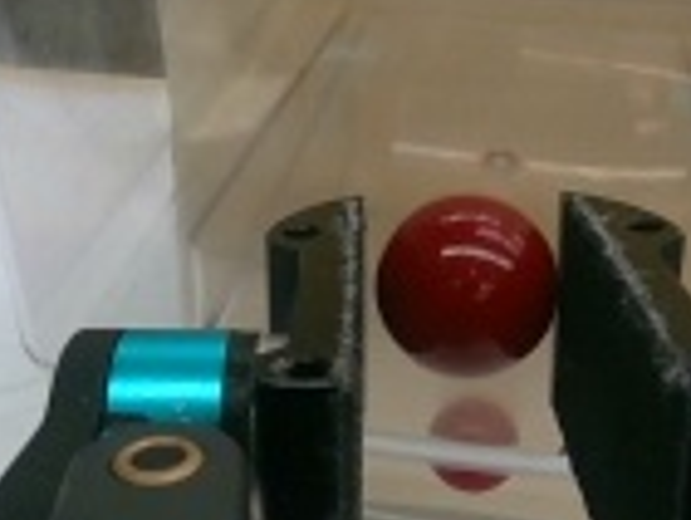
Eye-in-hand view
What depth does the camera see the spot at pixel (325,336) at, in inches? Maybe 3.3 inches.
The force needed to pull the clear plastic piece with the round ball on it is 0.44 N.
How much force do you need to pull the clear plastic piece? Pulling it takes a force of 0.44 N.
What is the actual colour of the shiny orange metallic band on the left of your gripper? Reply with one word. Turquoise
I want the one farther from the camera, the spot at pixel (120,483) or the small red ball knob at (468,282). The farther one is the small red ball knob at (468,282).
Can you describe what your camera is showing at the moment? A glossy red ball sits between my two black gripper fingers, in front of a clear plastic surface that shows its reflection. A shiny turquoise band is on the left side of my gripper, and there is a pale surface further back on the left.
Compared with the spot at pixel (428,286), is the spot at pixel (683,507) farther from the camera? No
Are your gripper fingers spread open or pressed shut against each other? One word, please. Open
